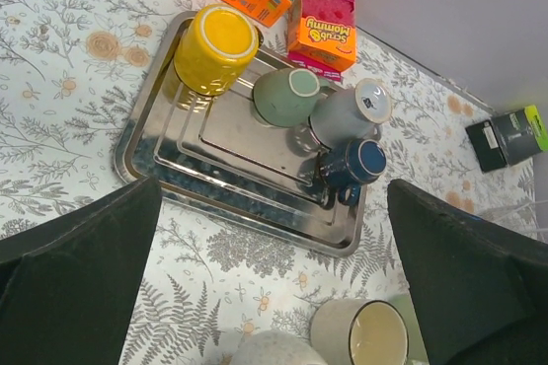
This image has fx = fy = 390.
When listing objects in order starting from the image's left edge, does the blue mug @ (x=355, y=162) come before or after the gripper? after
Seen by the camera, which item is not farther right, the blue mug @ (x=355, y=162) or the yellow mug @ (x=219, y=43)? the yellow mug
Reading the image from its top edge downward, does the blue mug @ (x=355, y=162) come before the green mug @ (x=285, y=93)? no
